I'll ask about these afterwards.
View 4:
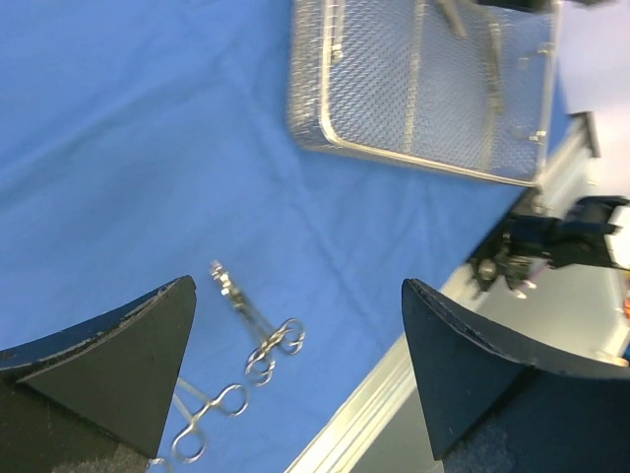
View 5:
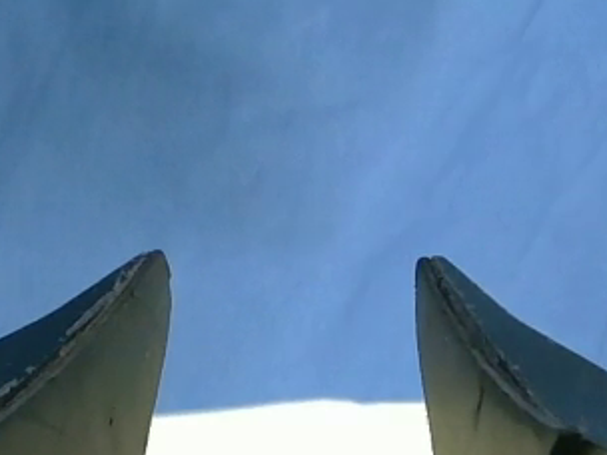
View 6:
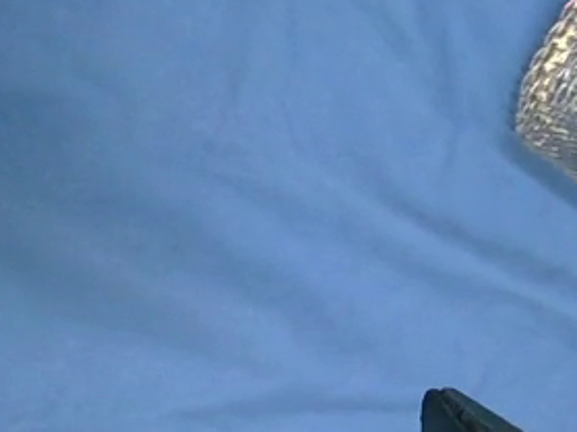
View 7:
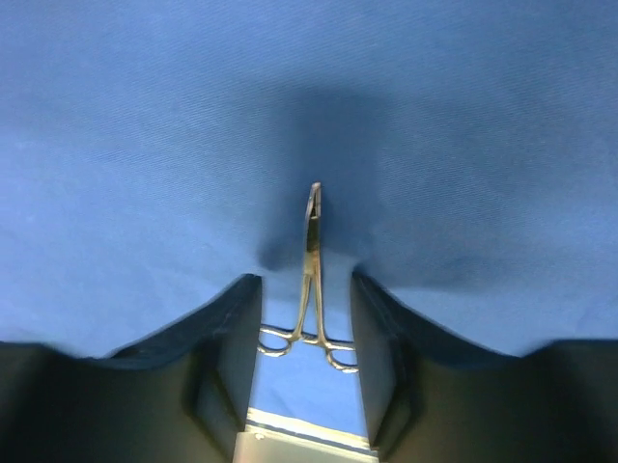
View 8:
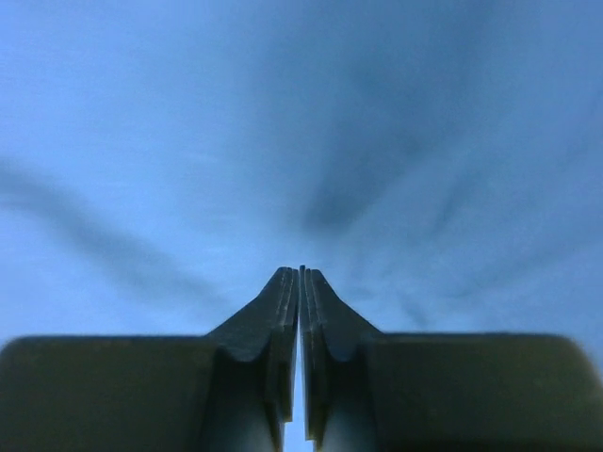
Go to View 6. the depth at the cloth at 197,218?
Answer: 283 millimetres
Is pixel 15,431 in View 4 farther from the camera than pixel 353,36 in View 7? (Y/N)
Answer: N
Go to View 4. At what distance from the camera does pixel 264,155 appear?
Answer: 352 millimetres
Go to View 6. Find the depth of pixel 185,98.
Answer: 262 millimetres
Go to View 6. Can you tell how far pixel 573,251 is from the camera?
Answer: 397 millimetres
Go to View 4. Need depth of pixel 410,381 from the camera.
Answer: 500 millimetres
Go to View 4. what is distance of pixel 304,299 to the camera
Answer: 393 millimetres
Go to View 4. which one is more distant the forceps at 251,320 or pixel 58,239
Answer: the forceps at 251,320
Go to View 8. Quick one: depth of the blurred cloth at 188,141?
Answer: 139 millimetres
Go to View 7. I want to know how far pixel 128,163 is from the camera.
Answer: 129 millimetres
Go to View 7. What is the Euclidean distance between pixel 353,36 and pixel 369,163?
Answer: 35 millimetres
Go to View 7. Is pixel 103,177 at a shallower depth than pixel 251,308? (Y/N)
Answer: N
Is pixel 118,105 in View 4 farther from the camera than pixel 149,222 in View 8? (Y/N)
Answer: Y
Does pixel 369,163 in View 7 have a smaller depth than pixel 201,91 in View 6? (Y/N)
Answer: Y
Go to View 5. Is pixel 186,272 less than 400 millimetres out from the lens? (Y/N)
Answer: Y
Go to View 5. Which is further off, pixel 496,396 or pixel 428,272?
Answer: pixel 428,272
